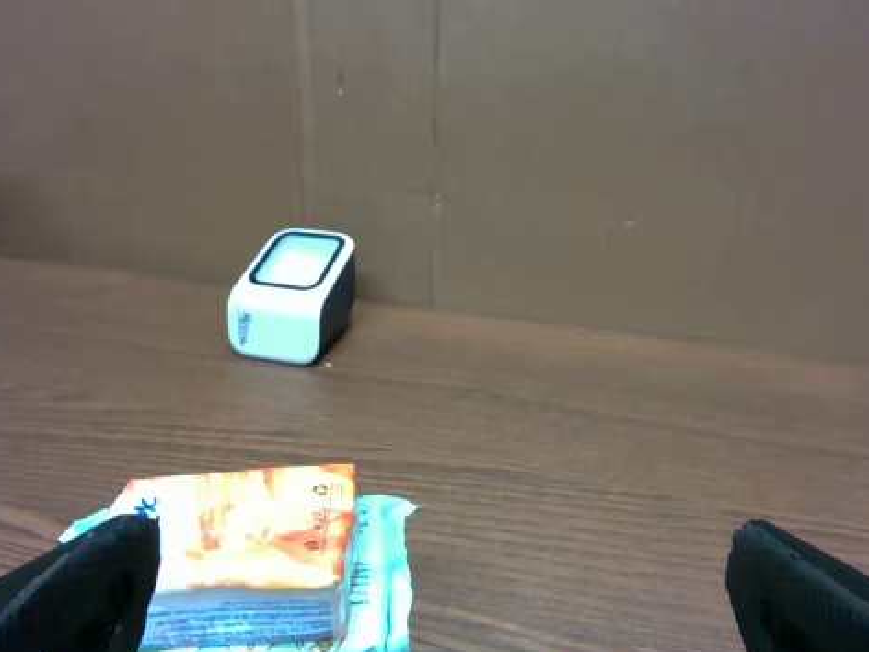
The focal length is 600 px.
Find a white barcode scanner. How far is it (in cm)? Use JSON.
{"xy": [293, 293], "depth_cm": 52.2}
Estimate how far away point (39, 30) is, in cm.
65.1
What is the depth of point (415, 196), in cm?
61.5
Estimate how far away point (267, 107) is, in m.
0.62
